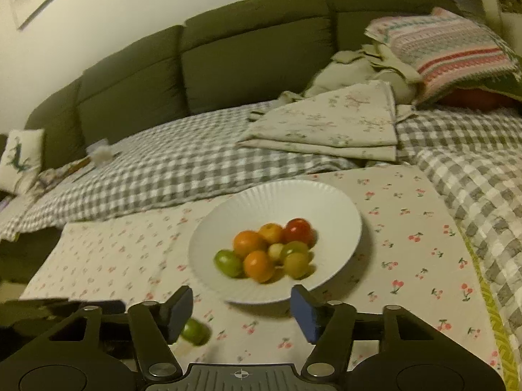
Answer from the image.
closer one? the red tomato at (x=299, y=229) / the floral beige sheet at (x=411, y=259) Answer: The floral beige sheet is the nearer one.
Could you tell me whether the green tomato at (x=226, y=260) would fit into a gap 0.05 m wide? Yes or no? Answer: yes
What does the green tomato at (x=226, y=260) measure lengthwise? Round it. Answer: Maybe 4 cm.
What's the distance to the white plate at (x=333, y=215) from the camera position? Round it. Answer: Roughly 32 cm.
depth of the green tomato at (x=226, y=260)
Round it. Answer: Depth: 29 cm.
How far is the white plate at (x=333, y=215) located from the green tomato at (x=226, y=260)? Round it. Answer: The distance is about 14 cm.
